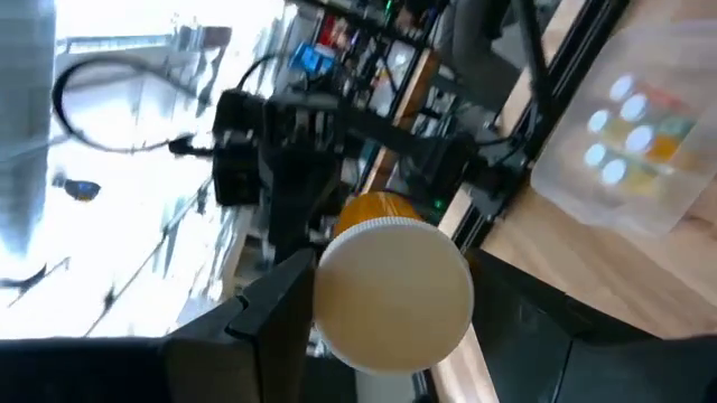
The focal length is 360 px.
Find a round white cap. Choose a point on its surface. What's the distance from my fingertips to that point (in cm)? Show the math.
Where the fingertips would meet: at (394, 267), depth: about 11.0 cm
Round white cap: at (394, 284), depth: about 10.0 cm
Ahead = object depth - fingertip depth = 10.0 - 11.0 = -1.0 cm
Right of the fingertips: about -0.1 cm
Down from the fingertips: about 0.3 cm
Straight-line distance = sqrt(ahead^2 + right^2 + down^2) = sqrt((-1.0)^2 + (-0.1)^2 + 0.3^2) = 1.0 cm
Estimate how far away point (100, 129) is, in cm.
392.5
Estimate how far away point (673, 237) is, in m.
0.349
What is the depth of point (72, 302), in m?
4.086
